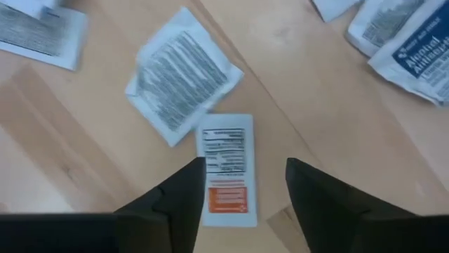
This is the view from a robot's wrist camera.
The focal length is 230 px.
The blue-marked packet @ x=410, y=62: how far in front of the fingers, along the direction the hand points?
0.015 m
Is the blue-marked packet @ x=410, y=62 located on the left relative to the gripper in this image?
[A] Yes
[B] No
B
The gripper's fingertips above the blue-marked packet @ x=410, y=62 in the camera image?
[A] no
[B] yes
A
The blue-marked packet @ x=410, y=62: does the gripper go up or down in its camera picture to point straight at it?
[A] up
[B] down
A
